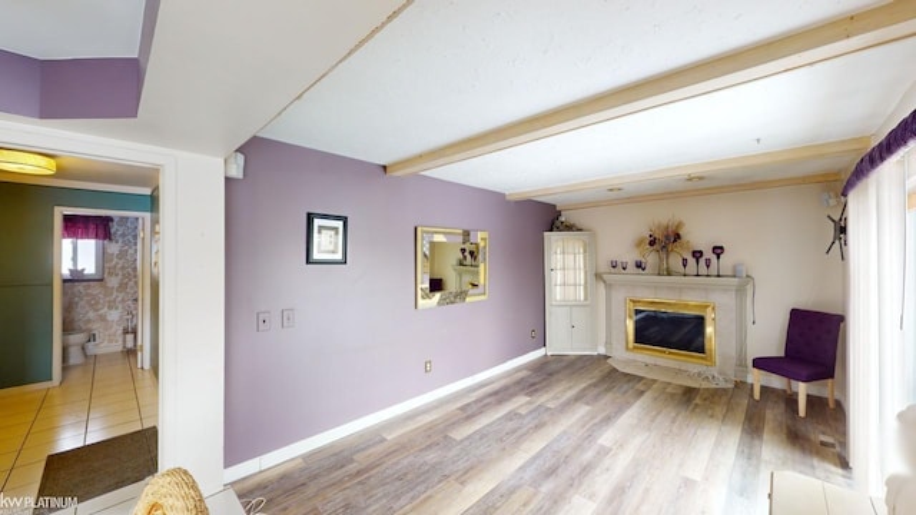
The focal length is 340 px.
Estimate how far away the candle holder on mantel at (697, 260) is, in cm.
419.3
